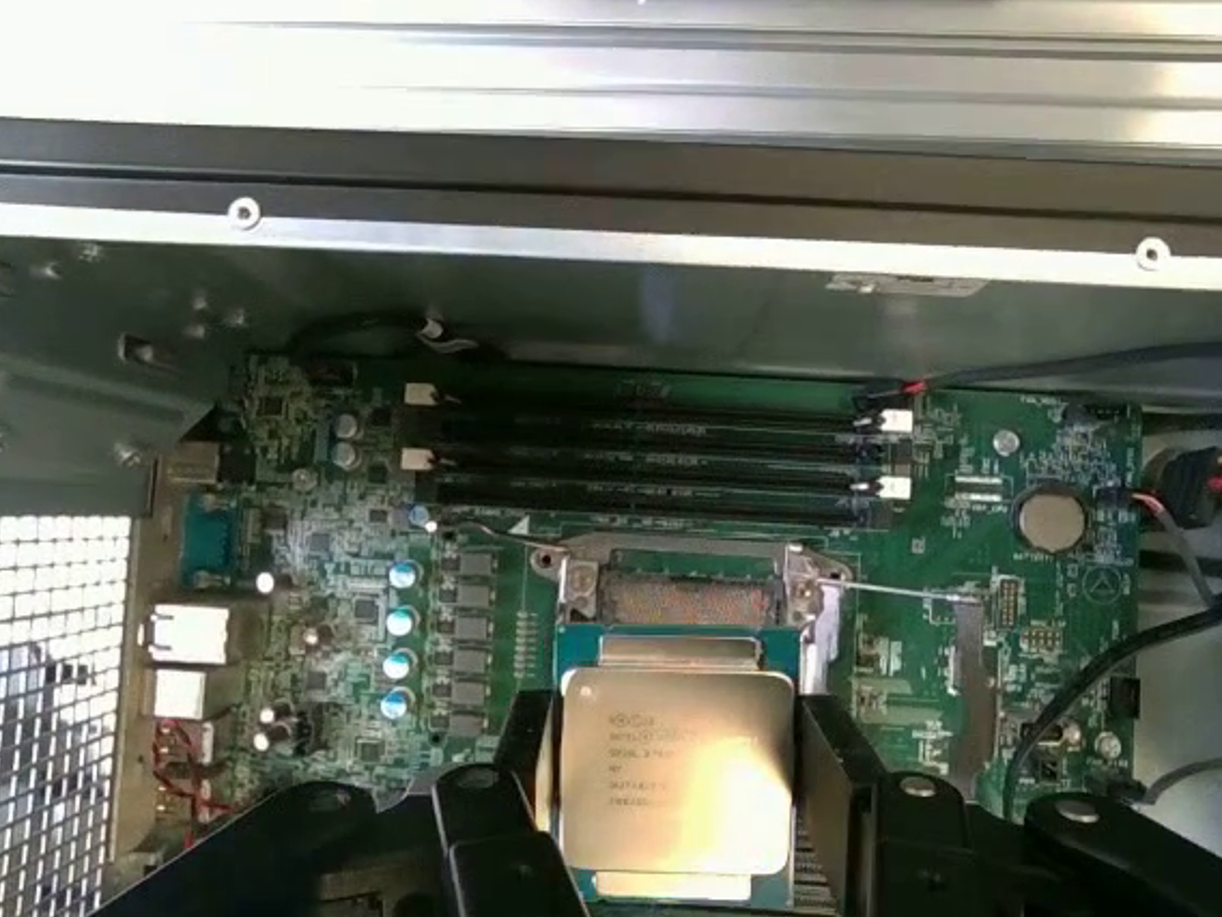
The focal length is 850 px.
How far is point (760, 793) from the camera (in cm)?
13.8
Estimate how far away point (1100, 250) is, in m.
0.127
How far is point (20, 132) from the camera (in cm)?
13.4
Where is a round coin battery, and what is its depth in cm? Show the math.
Location: (1055, 517)
Endpoints: (1014, 517), (1089, 517)
Apparent span = 1089 - 1014 = 75 px
Actual span ≈ 2.4 cm
Distance from the camera = focal length * actual span / apparent span = 850 * 2.4 / 75 = 27.2 cm
